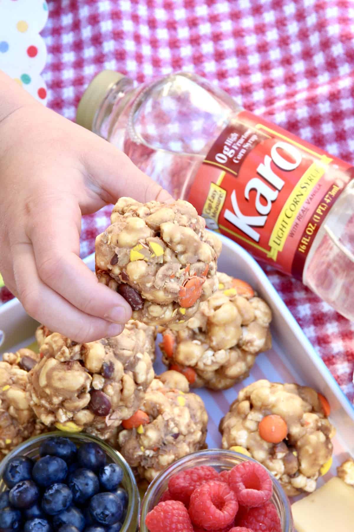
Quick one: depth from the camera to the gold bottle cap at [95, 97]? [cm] approximately 46.1 cm
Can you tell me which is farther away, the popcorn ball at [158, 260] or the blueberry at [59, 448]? the blueberry
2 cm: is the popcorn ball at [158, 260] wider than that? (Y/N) Y
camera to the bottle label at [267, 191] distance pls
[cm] approximately 44.0 cm
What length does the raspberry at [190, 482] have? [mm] approximately 22 mm
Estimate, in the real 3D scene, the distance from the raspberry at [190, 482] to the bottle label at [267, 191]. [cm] approximately 15.7 cm
